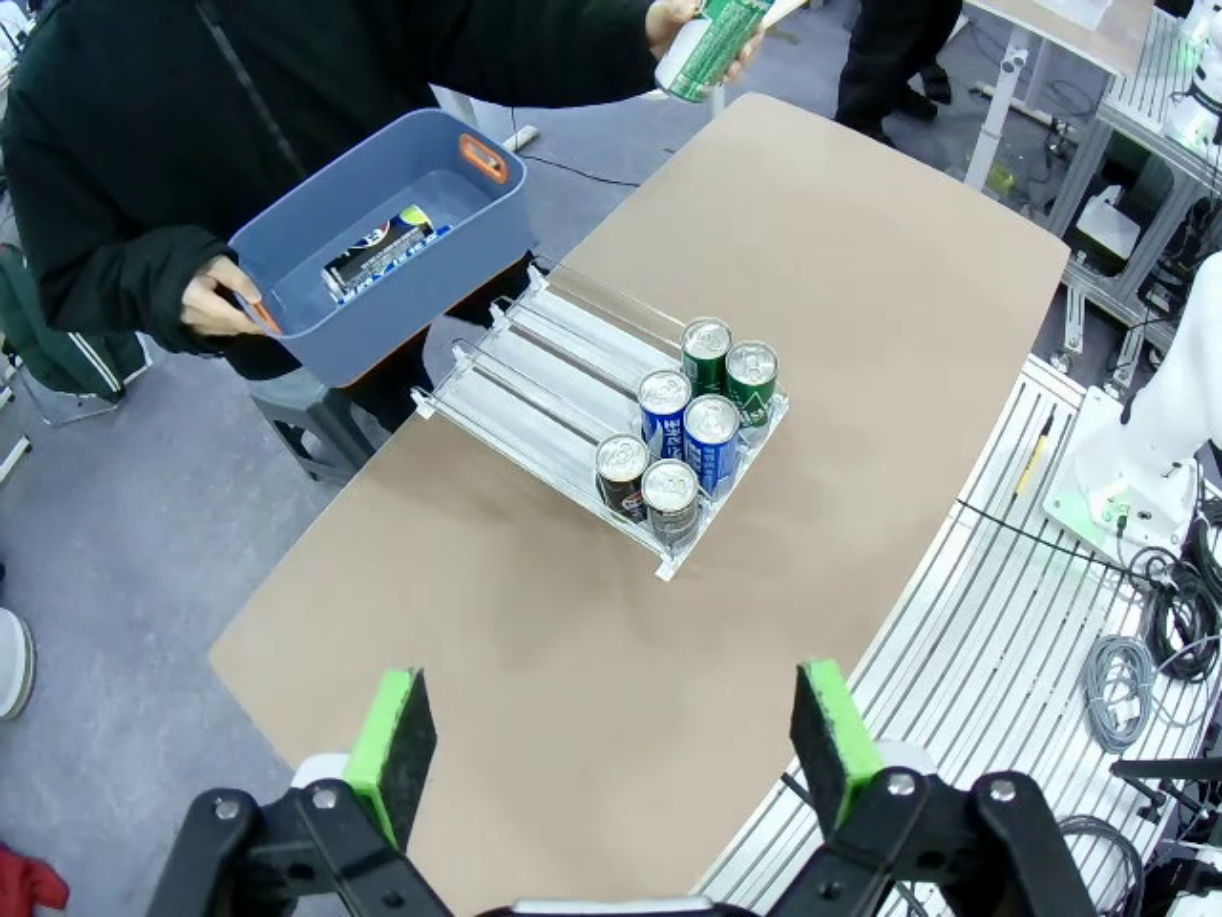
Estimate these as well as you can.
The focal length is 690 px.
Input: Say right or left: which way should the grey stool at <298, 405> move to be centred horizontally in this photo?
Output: right
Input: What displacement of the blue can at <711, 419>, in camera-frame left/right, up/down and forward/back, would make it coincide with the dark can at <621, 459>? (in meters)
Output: left by 0.082 meters, down by 0.037 meters and forward by 0.015 meters
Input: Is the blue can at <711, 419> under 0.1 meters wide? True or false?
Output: true
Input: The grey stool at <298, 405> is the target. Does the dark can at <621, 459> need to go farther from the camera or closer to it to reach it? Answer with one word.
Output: farther
